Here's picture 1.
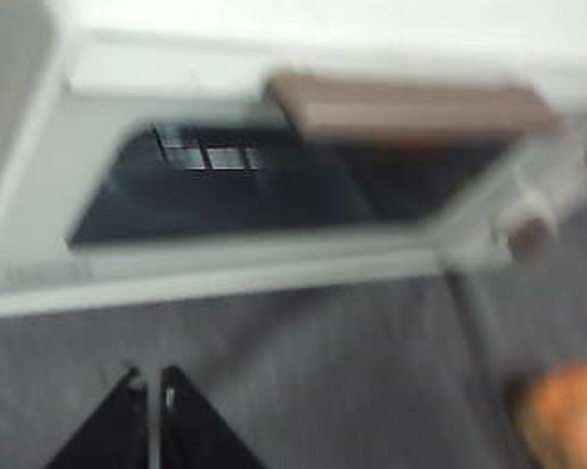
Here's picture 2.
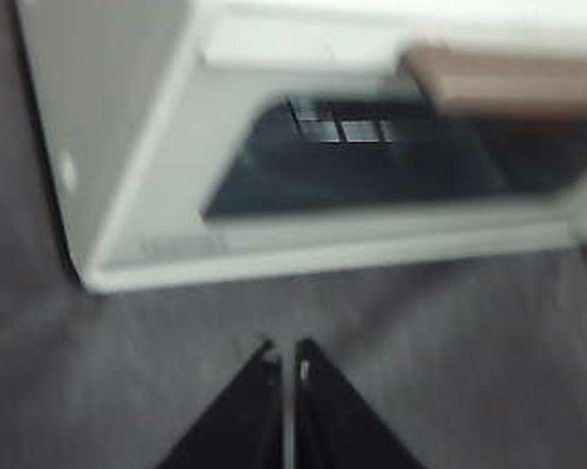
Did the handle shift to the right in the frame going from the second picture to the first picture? no
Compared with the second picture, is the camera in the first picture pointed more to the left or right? right
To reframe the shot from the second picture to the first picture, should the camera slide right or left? right
